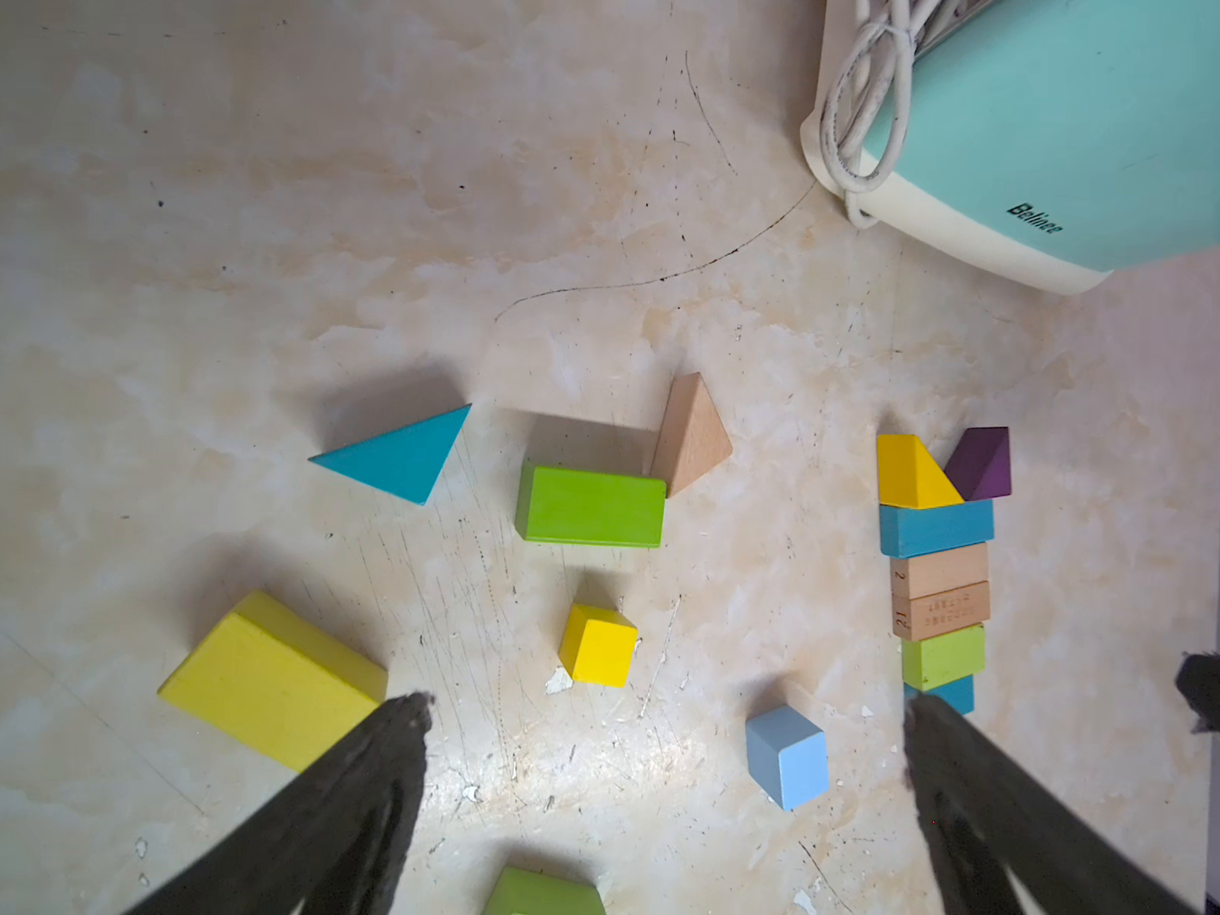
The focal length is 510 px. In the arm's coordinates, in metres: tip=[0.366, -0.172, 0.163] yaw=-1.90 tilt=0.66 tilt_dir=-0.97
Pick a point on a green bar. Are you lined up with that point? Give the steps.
Green bar: at (576, 506)
Going straight down, the gripper lands at: (518, 572)
Error right in the image ≈ 0.018 m
Error up in the image ≈ 0.030 m
Image right, in the arm's axes = (cos(yaw), sin(yaw)) = (cos(-1.90), sin(-1.90)) = (-0.323, -0.946)
Image up, in the arm's axes = (-sin(yaw), cos(yaw)) = (0.946, -0.323)
Move = error right * image right + error up * image up = 0.018 * (-0.323, -0.946) + 0.030 * (0.946, -0.323) = (0.023, -0.027) m
New position = tip + move = (0.366, -0.172) + (0.023, -0.027) = (0.389, -0.199) m
Length of the move = sqrt(0.023^2 + (-0.027)^2) = 0.035 m
Lined up (within 0.02 m)? 0.035 >= 0.02, so no
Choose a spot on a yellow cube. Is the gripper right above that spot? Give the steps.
Yellow cube: at (597, 650)
Going straight down, the gripper lands at: (518, 572)
Error right in the image ≈ 0.029 m
Error up in the image ≈ -0.029 m
Image right, in the arm's axes = (cos(yaw), sin(yaw)) = (cos(-1.90), sin(-1.90)) = (-0.323, -0.946)
Image up, in the arm's axes = (-sin(yaw), cos(yaw)) = (0.946, -0.323)
Move = error right * image right + error up * image up = 0.029 * (-0.323, -0.946) + (-0.029) * (0.946, -0.323) = (-0.037, -0.018) m
New position = tip + move = (0.366, -0.172) + (-0.037, -0.018) = (0.329, -0.190) m
Length of the move = sqrt((-0.037)^2 + (-0.018)^2) = 0.041 m
Lined up (within 0.02 m)? 0.041 >= 0.02, so no
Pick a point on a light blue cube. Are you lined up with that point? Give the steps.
Light blue cube: at (784, 738)
Going straight down, the gripper lands at: (518, 572)
Error right in the image ≈ 0.131 m
Error up in the image ≈ -0.087 m
Image right, in the arm's axes = (cos(yaw), sin(yaw)) = (cos(-1.90), sin(-1.90)) = (-0.323, -0.946)
Image up, in the arm's axes = (-sin(yaw), cos(yaw)) = (0.946, -0.323)
Move = error right * image right + error up * image up = 0.131 * (-0.323, -0.946) + (-0.087) * (0.946, -0.323) = (-0.125, -0.096) m
New position = tip + move = (0.366, -0.172) + (-0.125, -0.096) = (0.241, -0.268) m
Length of the move = sqrt((-0.125)^2 + (-0.096)^2) = 0.158 m
Lined up (within 0.02 m)? 0.158 >= 0.02, so no
